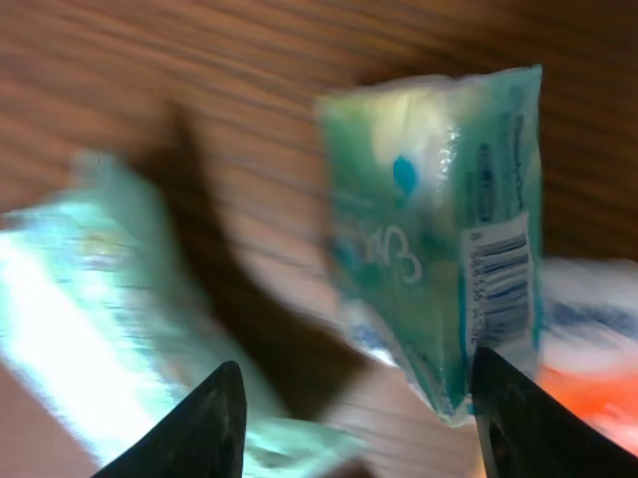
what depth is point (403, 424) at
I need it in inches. approx. 5.7 in
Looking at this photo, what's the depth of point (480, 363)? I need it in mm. approx. 88 mm
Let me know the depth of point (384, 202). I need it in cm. approx. 11.1 cm
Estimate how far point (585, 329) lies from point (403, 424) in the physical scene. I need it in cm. approx. 6.7 cm
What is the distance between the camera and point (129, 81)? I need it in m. approx. 0.142 m
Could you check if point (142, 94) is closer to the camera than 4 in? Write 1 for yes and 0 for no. 0
